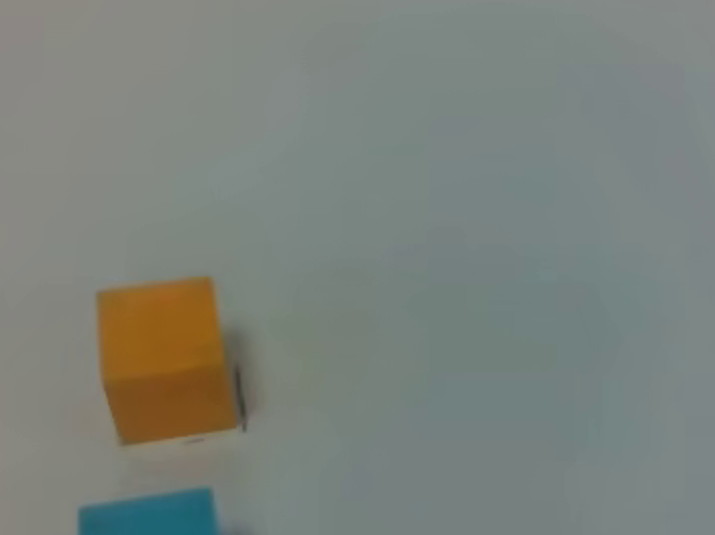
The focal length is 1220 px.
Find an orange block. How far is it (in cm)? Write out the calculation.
Location: (163, 369)
Opposite edges: (152, 285), (175, 435)
Size in the image = √((175 − 152)² + (435 − 285)²) = 152 px
True size ≈ 5.4 cm
Depth = focal length × true size ÷ size in the image = 1220 × 5.4 ÷ 152 = 43.3 cm
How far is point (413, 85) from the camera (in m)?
0.575
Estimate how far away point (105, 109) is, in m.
0.555
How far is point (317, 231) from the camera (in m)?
0.510
